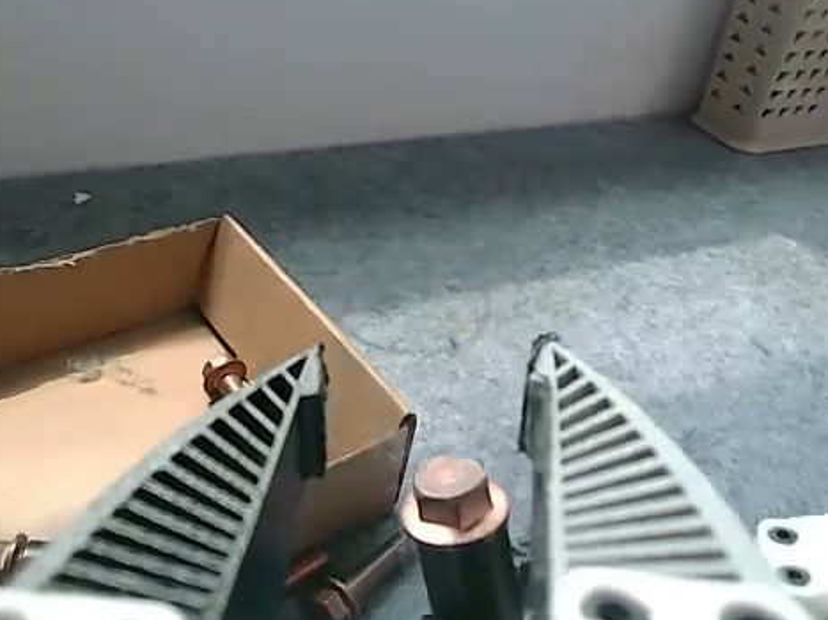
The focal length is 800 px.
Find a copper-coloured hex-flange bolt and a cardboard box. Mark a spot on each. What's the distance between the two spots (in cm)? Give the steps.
Copper-coloured hex-flange bolt: pixel (222, 374), depth ≈ 35.1 cm
Cardboard box: pixel (41, 374), depth ≈ 35.7 cm
Offset in the image plane ≈ 8.1 cm
Depth offset = 35.7 - 35.1 = 0.6 cm
Total distance = √(offset in the image plane² + depth offset²) = √(8.1² + 0.6²) = 8.1 cm
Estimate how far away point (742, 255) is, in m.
0.514
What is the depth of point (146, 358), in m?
0.374
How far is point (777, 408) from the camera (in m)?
0.400
